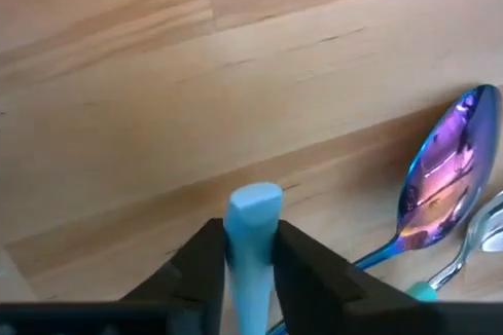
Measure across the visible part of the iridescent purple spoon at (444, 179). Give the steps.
True size ≈ 6.8 cm
Edges: (403, 252), (497, 89)
Size in the image = √((497 - 403)² + (252 - 89)²) = 188 px
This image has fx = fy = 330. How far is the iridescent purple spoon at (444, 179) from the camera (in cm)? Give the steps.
Distance from the camera = focal length × true size / size in the image = 330 × 6.8 / 188 = 11.9 cm
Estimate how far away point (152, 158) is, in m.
0.107
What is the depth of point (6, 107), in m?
0.091
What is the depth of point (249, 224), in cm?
9.1
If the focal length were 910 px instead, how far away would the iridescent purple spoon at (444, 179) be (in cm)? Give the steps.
Distance from the camera = focal length × true size / size in the image = 910 × 6.8 / 188 = 32.9 cm
